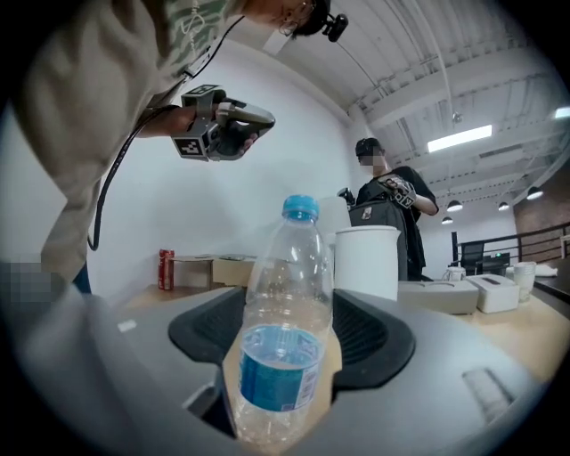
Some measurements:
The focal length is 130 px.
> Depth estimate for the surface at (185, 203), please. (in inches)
18.8
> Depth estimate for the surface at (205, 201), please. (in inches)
20.7
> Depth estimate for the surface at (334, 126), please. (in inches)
52.7
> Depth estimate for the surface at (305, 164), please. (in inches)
36.1
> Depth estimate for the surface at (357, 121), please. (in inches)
57.0
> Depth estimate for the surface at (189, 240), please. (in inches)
18.5
